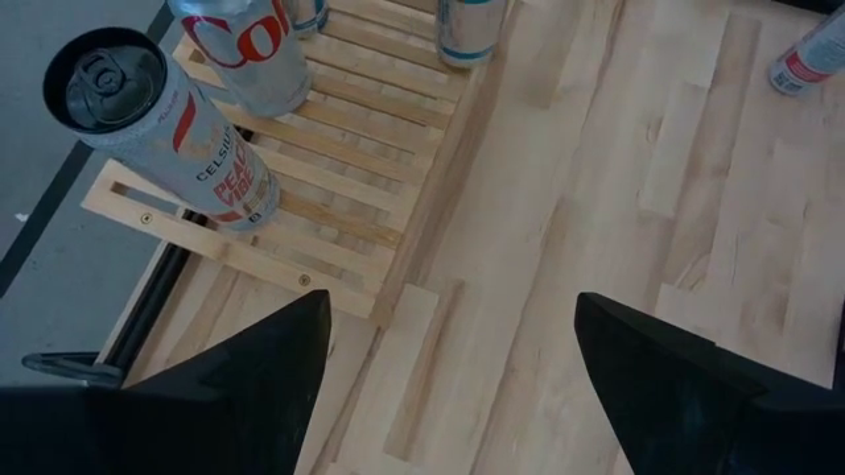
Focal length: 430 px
Which side of the gripper, left or right, faces toward the silver can at 304,24 in the camera image?
left

If this image were projected onto a thin screen and watched from in front of the screen, would the silver can at 304,24 appear to the left or right of the white can at 458,33?
left

